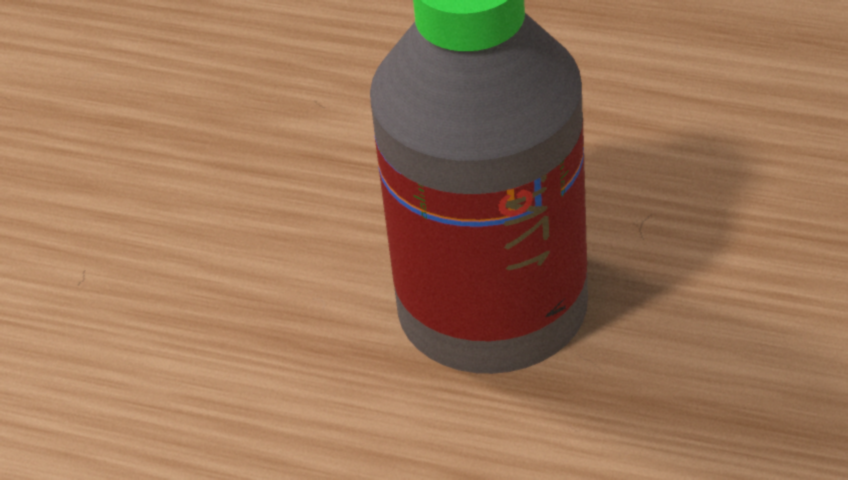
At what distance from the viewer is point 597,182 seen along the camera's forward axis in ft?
2.193

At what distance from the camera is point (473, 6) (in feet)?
1.755

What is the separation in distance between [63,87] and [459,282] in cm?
20.4

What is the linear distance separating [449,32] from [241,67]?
0.647ft

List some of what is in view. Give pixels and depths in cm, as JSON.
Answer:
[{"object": "bottle", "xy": [483, 185], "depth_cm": 55.8}]

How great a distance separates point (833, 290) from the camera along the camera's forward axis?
0.628 m

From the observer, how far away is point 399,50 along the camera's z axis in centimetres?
56.3

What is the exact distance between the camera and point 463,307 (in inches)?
23.41

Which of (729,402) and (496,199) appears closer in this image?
(496,199)

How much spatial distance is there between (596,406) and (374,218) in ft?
0.352

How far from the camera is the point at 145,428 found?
0.610 meters

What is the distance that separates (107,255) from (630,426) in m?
0.183

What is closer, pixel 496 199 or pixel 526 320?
pixel 496 199

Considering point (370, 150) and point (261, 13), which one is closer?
point (370, 150)

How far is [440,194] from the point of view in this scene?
56.3cm

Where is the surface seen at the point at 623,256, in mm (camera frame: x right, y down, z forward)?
(63, 5, 644)

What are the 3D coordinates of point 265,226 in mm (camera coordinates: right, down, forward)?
(-52, -4, 666)

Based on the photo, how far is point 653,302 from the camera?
2.066ft
